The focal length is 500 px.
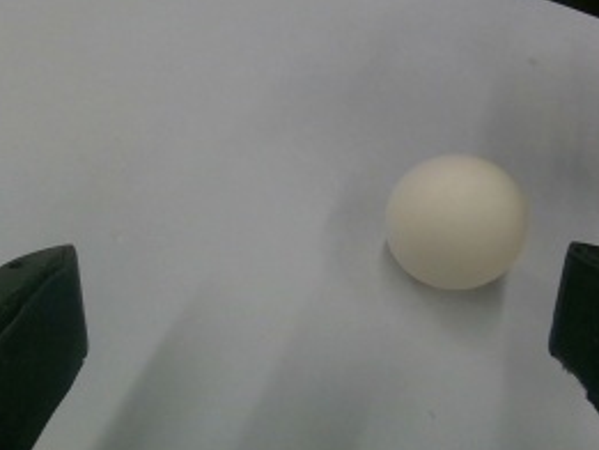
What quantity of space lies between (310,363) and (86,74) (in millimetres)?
148

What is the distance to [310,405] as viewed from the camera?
5.22 inches

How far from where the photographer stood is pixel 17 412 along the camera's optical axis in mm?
67

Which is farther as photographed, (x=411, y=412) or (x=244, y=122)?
(x=244, y=122)

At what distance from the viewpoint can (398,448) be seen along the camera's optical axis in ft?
0.43

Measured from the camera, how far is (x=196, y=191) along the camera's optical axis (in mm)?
172

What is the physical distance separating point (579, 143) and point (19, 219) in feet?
0.77

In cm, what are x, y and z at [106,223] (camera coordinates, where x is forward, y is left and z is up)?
(15.6, 6.2, 0.0)

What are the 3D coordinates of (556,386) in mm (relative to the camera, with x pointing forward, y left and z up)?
(152, -76, -48)

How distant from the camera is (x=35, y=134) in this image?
174 mm

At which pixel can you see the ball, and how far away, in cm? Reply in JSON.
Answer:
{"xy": [455, 223], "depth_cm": 13.8}

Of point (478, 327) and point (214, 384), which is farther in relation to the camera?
point (478, 327)

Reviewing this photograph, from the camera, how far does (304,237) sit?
16.9 centimetres

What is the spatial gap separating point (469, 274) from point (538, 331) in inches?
1.57

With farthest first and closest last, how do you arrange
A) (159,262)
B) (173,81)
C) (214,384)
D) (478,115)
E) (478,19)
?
(478,19)
(478,115)
(173,81)
(159,262)
(214,384)

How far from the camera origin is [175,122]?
192mm

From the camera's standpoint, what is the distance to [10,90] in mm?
185
